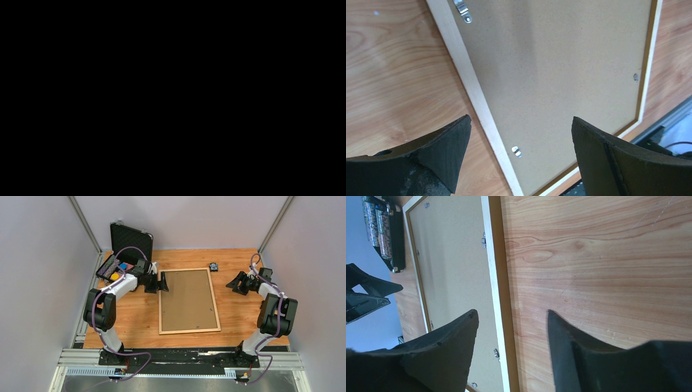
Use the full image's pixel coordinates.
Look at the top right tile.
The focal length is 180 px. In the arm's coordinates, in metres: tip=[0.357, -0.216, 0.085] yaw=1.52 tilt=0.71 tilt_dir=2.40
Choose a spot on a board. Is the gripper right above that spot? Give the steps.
Board: pixel (558, 61)
Where the gripper would land: (490, 94)
Offset right in the image ≈ 0.099 m
Offset up in the image ≈ 0.032 m
Image right, in the arm's axes = (cos(yaw), sin(yaw)) = (cos(1.52), sin(1.52)) = (0.051, 0.999)
Image up, in the arm's axes = (-sin(yaw), cos(yaw)) = (-0.999, 0.051)
Move = offset right × image right + offset up × image up = 0.099 × (0.051, 0.999) + 0.032 × (-0.999, 0.051) = (-0.027, 0.101) m
Target = tip + move = (0.357, -0.216) + (-0.027, 0.101) = (0.330, -0.115) m
Length of the move = √((-0.027)² + 0.101²) = 0.105 m
Lined up (within 0.02 m)? 0.105 ≥ 0.02, so no
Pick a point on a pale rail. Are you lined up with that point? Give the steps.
Pale rail: pixel (469, 77)
Where the gripper would land: (490, 94)
Offset right in the image ≈ -0.023 m
Offset up in the image ≈ 0.022 m
Image right, in the arm's axes = (cos(yaw), sin(yaw)) = (cos(1.52), sin(1.52)) = (0.051, 0.999)
Image up, in the arm's axes = (-sin(yaw), cos(yaw)) = (-0.999, 0.051)
Move = offset right × image right + offset up × image up = -0.023 × (0.051, 0.999) + 0.022 × (-0.999, 0.051) = (-0.023, -0.022) m
Target = tip + move = (0.357, -0.216) + (-0.023, -0.022) = (0.334, -0.238) m
Length of the move = √((-0.023)² + (-0.022)²) = 0.032 m
Lined up (within 0.02 m)? 0.032 ≥ 0.02, so no
